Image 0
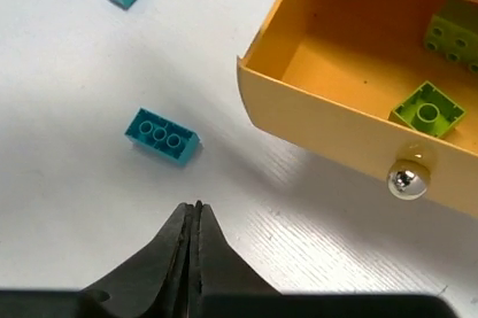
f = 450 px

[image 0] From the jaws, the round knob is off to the right as seen in the photo.
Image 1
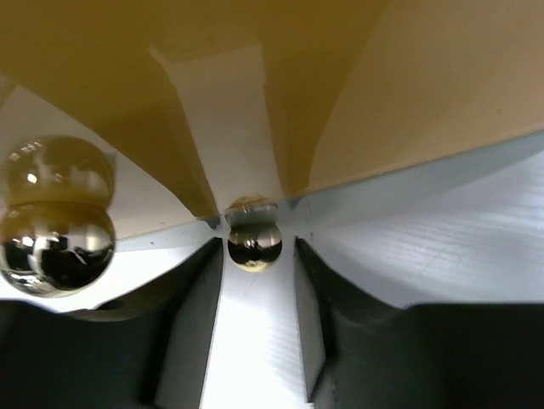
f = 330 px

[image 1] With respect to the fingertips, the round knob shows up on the left side of the frame.
